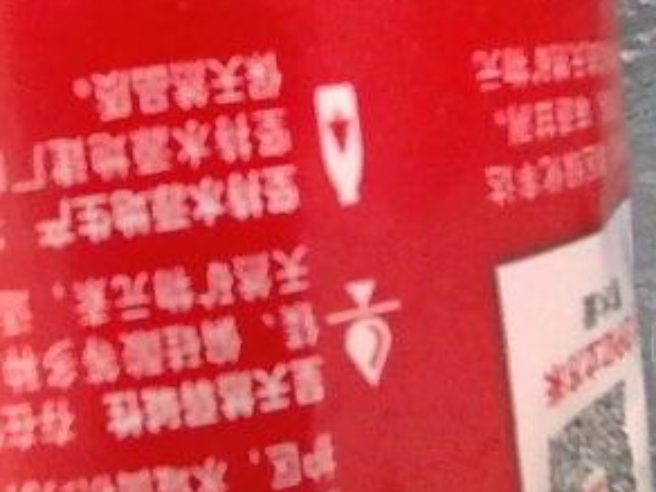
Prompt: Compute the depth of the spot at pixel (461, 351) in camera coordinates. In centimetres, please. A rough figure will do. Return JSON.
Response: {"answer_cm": 5}

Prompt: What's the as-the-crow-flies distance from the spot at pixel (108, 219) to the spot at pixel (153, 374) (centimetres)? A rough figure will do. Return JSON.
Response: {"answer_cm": 1}

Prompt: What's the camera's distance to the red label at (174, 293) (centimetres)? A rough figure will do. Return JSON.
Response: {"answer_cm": 5}

